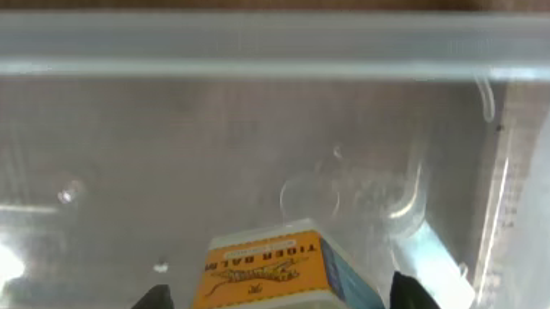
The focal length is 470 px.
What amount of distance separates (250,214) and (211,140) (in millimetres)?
31

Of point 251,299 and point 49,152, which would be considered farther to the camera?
point 49,152

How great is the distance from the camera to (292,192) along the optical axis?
0.166 meters

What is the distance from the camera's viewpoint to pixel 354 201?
16.6 cm

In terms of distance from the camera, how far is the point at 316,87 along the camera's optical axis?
15.2 centimetres

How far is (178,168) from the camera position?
0.164m

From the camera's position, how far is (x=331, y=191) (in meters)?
0.165

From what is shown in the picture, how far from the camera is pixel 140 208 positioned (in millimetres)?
170

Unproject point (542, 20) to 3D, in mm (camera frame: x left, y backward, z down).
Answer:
(-80, -142, -40)

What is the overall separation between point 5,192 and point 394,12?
0.150 metres

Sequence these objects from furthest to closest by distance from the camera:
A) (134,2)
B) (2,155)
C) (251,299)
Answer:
1. (2,155)
2. (134,2)
3. (251,299)

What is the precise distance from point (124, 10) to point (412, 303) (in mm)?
118

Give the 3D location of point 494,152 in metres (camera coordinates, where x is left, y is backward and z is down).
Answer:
(-0.073, -0.158, -0.001)

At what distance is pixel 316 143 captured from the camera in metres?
0.159

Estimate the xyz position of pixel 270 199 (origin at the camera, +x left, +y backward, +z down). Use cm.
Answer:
(0.2, -16.7, 1.6)

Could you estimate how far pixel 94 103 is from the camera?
0.512ft

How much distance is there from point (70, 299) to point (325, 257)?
137 millimetres

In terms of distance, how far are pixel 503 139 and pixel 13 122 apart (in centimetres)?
16.6

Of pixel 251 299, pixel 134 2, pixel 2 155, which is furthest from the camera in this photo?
pixel 2 155

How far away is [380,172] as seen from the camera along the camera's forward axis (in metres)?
0.162

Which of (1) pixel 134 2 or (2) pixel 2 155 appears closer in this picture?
(1) pixel 134 2

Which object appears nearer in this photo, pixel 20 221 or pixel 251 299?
pixel 251 299

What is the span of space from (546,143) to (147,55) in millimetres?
133
